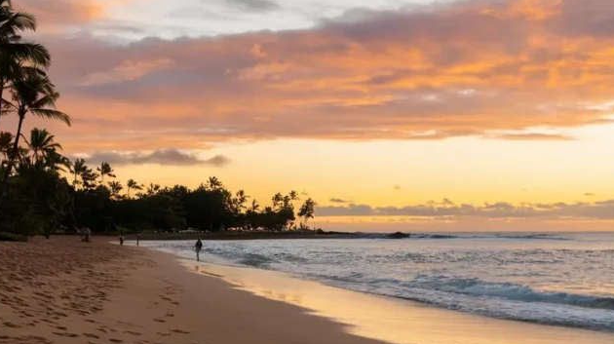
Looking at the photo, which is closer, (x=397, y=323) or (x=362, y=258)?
(x=397, y=323)

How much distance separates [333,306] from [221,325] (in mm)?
4795

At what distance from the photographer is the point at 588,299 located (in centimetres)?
1620

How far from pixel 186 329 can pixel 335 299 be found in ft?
23.8

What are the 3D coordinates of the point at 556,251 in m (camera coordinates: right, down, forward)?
(20.61, 6.67, 53.59)

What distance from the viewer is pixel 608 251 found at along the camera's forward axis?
51.8 meters

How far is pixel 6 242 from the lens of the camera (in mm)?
27422

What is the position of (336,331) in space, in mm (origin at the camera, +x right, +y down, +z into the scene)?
(446, 2430, 9568)

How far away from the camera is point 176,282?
55.3 ft

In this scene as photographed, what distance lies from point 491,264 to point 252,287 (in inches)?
781

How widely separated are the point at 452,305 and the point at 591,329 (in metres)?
3.78

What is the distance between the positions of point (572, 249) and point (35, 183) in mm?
47341

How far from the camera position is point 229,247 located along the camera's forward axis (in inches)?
2582

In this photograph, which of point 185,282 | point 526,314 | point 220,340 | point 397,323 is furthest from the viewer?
point 185,282

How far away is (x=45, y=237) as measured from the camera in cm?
5283

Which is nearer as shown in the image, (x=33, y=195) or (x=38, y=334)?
(x=38, y=334)

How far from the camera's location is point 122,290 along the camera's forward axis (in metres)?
12.5

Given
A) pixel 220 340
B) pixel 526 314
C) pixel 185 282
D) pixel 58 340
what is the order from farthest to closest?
pixel 185 282 → pixel 526 314 → pixel 220 340 → pixel 58 340

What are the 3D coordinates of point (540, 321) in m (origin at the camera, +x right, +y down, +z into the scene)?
(4.37, 2.81, 12.08)

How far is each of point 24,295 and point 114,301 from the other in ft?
5.52

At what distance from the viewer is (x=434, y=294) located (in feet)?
56.4

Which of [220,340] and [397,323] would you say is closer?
[220,340]

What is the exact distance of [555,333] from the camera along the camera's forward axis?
10464 mm
